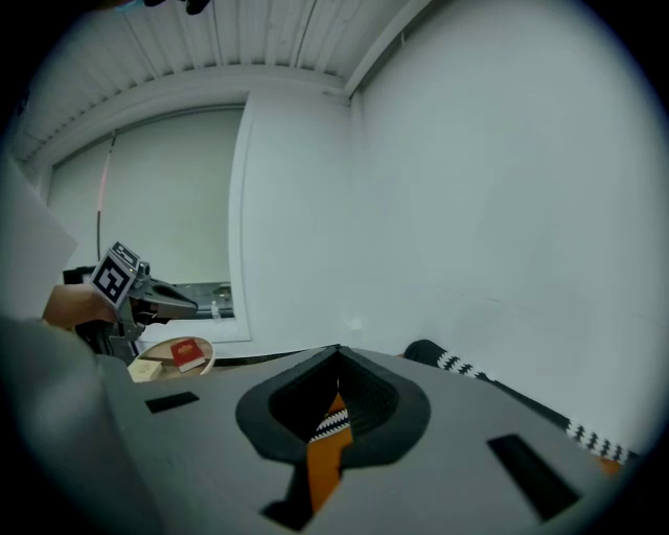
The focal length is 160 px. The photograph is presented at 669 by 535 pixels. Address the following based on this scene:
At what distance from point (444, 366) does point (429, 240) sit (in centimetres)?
54.6

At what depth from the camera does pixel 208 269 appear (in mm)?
1073

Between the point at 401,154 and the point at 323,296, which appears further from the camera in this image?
the point at 323,296

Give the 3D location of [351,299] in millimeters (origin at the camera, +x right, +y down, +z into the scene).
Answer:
(106, 254, 1332)

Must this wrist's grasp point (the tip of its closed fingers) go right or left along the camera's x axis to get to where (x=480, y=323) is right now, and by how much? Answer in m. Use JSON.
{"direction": "right", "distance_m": 0.521}

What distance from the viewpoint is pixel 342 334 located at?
139.4 cm

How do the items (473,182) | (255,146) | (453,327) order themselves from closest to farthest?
(473,182) < (453,327) < (255,146)

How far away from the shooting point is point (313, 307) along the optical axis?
127.0 centimetres

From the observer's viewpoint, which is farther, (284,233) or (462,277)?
(284,233)

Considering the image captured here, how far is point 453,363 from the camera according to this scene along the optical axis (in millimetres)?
495

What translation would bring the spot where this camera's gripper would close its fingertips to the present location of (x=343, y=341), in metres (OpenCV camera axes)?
(0.044, 0.610, 1.278)

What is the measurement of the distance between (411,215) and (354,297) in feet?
2.544

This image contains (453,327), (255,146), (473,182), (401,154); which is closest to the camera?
(473,182)

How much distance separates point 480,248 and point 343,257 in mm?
970

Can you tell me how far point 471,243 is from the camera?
482mm

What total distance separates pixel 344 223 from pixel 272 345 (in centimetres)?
119.6

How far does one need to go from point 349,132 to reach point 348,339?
1894 millimetres

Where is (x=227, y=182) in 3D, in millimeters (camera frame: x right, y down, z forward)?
(-932, -729, 1051)

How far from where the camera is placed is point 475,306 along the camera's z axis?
47.0 cm

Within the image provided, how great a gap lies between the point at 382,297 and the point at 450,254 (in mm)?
506

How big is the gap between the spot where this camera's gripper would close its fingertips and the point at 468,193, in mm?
706

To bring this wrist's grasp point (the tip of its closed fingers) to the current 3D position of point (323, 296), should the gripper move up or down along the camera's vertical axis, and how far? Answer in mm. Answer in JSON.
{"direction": "down", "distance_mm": 167}

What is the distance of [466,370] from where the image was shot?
437mm

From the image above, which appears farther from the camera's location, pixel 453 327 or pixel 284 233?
pixel 284 233

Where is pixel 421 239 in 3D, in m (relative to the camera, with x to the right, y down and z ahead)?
(0.397, -0.144, 0.701)

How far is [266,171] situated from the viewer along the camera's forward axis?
1.016m

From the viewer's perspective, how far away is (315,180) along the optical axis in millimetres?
1141
